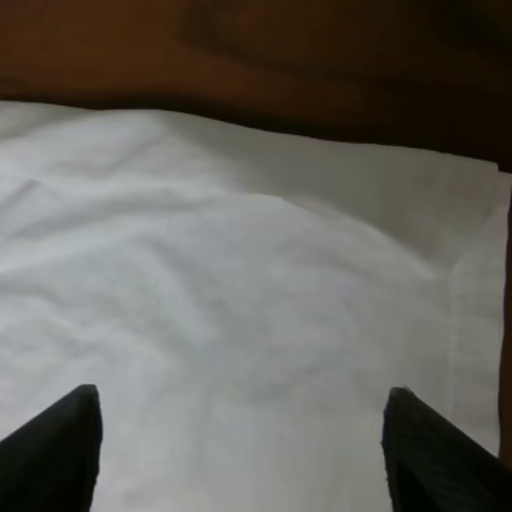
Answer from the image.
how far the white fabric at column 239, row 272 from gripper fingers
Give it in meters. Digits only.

0.101

